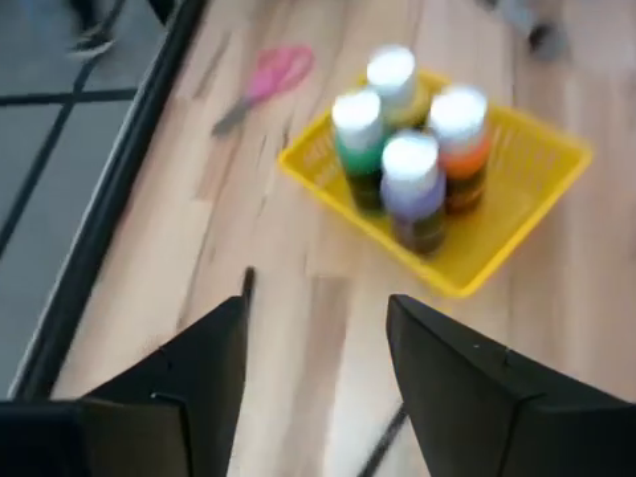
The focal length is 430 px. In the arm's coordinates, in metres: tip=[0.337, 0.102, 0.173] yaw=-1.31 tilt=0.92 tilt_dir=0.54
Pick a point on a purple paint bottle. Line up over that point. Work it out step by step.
Purple paint bottle: pixel (412, 176)
Where the gripper would land: (407, 415)
Gap right in the image ≈ 0.027 m
Gap up in the image ≈ 0.093 m
Image right, in the arm's axes = (cos(yaw), sin(yaw)) = (cos(-1.31), sin(-1.31)) = (0.258, -0.966)
Image up, in the arm's axes = (-sin(yaw), cos(yaw)) = (0.966, 0.258)
Move = gap right × image right + gap up × image up = 0.027 × (0.258, -0.966) + 0.093 × (0.966, 0.258) = (0.097, -0.002) m
Target = tip + move = (0.337, 0.102) + (0.097, -0.002) = (0.434, 0.100) m
Length of the move = √(0.097² + (-0.002)²) = 0.097 m
Lined up before the move (within 0.02 m)? 0.097 ≥ 0.02, so no
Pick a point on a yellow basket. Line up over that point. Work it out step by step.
Yellow basket: pixel (539, 159)
Where the gripper would land: (407, 415)
Gap right in the image ≈ 0.102 m
Gap up in the image ≈ 0.133 m
Image right, in the arm's axes = (cos(yaw), sin(yaw)) = (cos(-1.31), sin(-1.31)) = (0.258, -0.966)
Image up, in the arm's axes = (-sin(yaw), cos(yaw)) = (0.966, 0.258)
Move = gap right × image right + gap up × image up = 0.102 × (0.258, -0.966) + 0.133 × (0.966, 0.258) = (0.155, -0.064) m
Target = tip + move = (0.337, 0.102) + (0.155, -0.064) = (0.492, 0.038) m
Length of the move = √(0.155² + (-0.064)²) = 0.168 m
Lined up before the move (within 0.02 m)? 0.168 ≥ 0.02, so no
